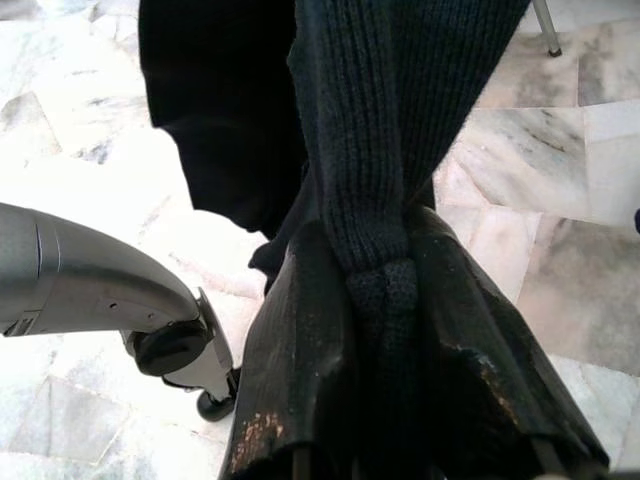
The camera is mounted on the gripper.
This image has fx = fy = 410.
Estimate depth: the point at <564, 67>. (in centimeters) Return JSON.

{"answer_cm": 111.3}

Given the point at <466, 227> and the point at <496, 20>, return the one closer to the camera. Return JSON.

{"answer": "point at <496, 20>"}

Say the depth of the point at <354, 311>. (in centimeters) Return JSON.

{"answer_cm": 6.5}

